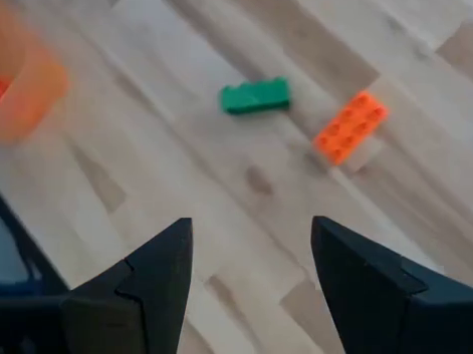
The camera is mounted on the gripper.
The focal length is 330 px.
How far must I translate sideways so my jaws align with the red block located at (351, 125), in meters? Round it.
Right 0.10 m.
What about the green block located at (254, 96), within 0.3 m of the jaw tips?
Yes.
